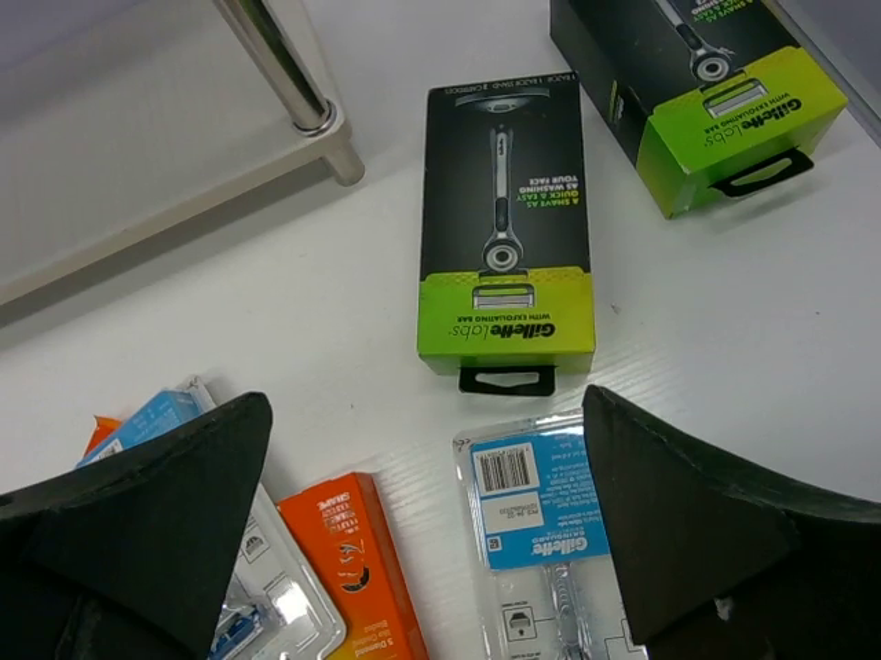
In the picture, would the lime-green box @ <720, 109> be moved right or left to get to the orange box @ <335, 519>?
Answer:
left
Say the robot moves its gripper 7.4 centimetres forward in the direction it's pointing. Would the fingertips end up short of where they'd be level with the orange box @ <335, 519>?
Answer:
no
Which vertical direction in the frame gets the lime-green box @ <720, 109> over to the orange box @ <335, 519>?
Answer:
down
